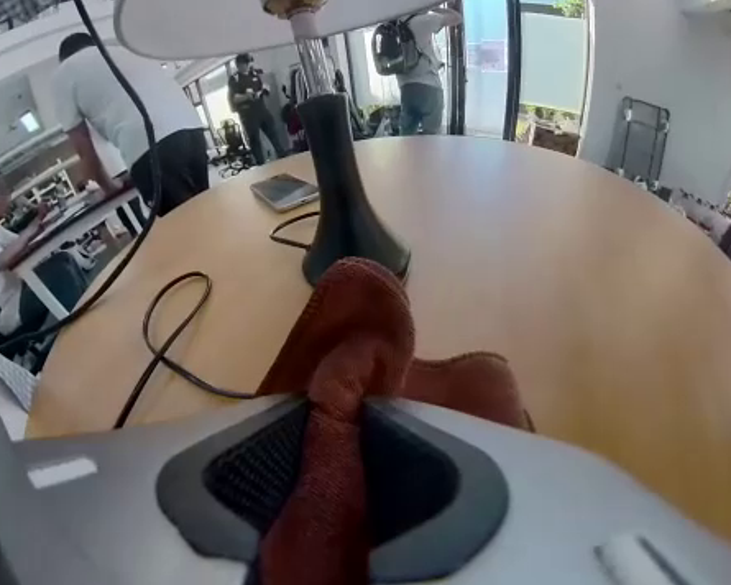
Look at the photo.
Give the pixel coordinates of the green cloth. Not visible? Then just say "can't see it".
can't see it
